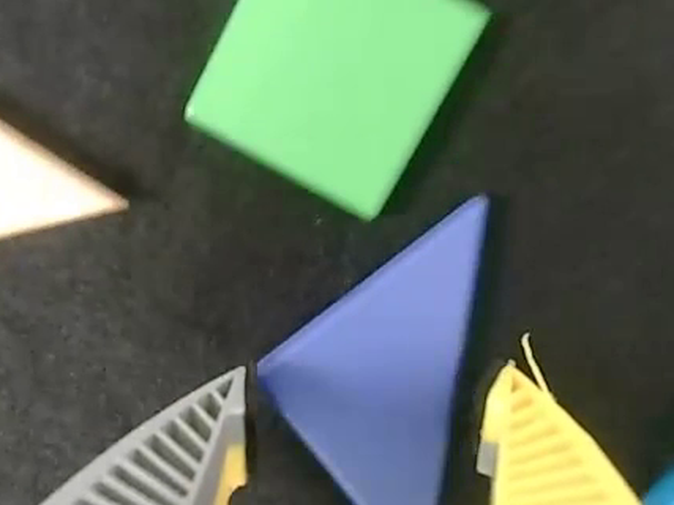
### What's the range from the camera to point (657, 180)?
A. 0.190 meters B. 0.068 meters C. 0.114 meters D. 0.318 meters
C.

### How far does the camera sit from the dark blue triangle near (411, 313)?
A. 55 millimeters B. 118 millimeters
B.

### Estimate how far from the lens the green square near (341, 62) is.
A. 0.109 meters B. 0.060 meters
A.

